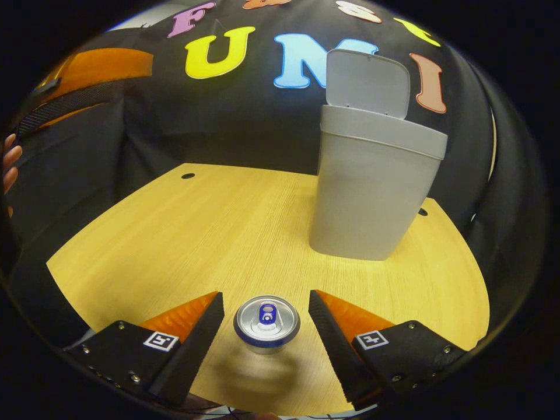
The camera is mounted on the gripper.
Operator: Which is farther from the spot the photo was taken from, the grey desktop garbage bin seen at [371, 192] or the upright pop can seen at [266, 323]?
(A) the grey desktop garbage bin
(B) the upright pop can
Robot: A
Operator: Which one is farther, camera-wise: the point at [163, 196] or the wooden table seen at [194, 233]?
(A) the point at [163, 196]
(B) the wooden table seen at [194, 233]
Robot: A
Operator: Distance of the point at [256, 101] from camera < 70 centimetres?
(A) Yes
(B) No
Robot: A
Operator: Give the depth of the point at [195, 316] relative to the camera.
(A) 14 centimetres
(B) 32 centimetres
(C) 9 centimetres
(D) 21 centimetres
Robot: C
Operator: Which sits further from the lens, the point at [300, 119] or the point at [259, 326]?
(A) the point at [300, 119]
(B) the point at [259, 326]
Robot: A
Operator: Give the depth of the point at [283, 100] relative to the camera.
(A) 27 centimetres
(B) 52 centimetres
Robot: B
